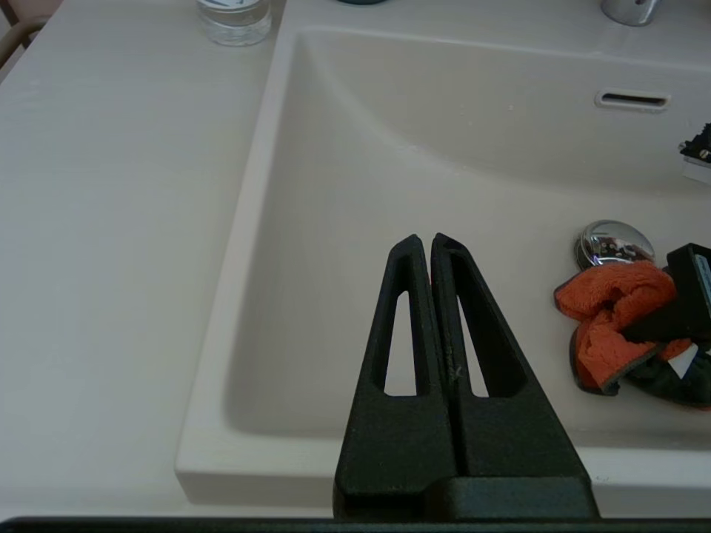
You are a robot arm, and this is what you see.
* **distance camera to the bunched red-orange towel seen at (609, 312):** 35 cm
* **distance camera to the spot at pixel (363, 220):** 40 cm
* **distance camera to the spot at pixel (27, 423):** 27 cm
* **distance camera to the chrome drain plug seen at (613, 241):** 42 cm
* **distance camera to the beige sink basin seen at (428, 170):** 45 cm
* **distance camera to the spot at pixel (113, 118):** 39 cm
